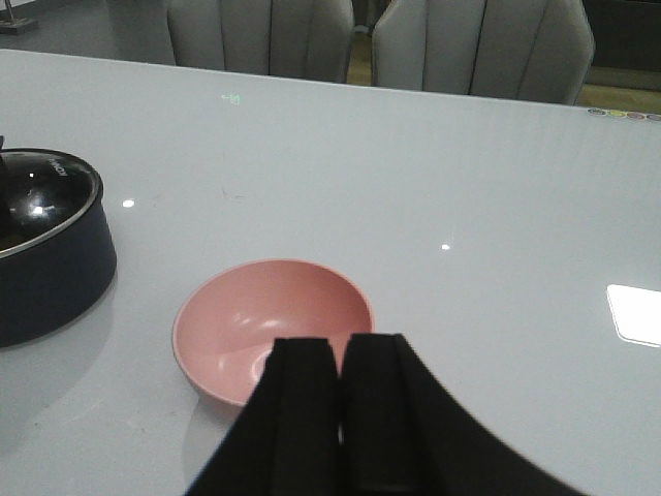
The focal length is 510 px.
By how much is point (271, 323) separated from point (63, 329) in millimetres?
168

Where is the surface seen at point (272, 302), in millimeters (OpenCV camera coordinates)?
(-43, 52, 397)

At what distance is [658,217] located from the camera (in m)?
0.560

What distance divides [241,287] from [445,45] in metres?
1.022

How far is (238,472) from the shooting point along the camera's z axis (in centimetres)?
6.9

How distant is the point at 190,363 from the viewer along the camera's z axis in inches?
12.86

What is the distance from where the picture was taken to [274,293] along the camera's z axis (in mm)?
398

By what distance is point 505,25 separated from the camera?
3.838 ft

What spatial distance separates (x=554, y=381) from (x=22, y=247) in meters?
0.391

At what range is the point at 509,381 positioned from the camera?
378 mm

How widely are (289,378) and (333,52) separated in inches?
48.42

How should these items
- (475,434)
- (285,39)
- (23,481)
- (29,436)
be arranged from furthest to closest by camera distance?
(285,39) > (29,436) > (23,481) > (475,434)

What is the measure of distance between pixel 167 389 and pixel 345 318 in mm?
137

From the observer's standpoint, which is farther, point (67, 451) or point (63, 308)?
point (63, 308)

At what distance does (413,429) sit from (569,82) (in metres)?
1.182

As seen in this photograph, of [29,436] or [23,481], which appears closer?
[23,481]

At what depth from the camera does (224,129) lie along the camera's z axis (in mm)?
725

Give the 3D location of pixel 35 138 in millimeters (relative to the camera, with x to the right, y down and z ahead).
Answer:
(-392, -130, 688)

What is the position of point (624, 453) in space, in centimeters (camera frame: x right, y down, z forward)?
(19.3, 14.1, 33.3)

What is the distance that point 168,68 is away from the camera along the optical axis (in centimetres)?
92.3

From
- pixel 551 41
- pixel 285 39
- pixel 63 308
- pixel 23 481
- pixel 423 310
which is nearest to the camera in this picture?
pixel 23 481

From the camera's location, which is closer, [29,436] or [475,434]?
[475,434]

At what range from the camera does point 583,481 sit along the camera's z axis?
31.8 cm
